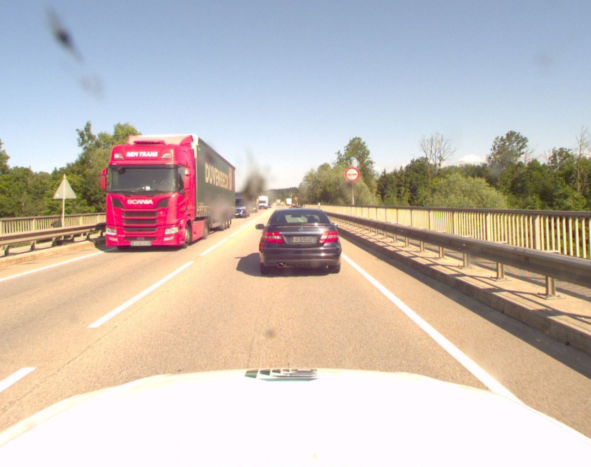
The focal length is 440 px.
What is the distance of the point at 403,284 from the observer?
7.99 metres

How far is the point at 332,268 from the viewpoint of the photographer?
878 centimetres

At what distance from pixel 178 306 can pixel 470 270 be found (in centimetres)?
523

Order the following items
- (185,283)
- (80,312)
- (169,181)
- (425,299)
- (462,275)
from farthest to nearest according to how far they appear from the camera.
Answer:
(169,181), (185,283), (462,275), (425,299), (80,312)

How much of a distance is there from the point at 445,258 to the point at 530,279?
2770mm

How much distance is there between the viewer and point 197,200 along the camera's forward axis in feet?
55.4

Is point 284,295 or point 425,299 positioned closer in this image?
point 425,299

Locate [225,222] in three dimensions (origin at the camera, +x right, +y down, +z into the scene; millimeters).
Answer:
(-4096, -665, 25298)

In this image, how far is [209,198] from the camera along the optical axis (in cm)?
1933

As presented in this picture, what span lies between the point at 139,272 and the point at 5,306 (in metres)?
3.51

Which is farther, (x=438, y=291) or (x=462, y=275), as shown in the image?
(x=462, y=275)

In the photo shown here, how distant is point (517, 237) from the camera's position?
353 inches

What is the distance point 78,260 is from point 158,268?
337cm

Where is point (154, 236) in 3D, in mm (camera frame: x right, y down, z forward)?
(-4565, 90, 14166)

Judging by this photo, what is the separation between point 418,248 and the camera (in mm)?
12113

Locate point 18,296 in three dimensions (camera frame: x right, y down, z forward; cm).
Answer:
(-471, 105, 740)

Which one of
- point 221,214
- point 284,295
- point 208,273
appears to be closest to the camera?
point 284,295

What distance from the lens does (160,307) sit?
21.4 feet

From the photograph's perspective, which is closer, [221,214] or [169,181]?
[169,181]

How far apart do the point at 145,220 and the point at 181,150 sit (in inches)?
102

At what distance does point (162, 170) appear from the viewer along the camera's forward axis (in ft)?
52.7

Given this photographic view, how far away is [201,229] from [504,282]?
12569 mm

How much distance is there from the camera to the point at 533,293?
6.25 m
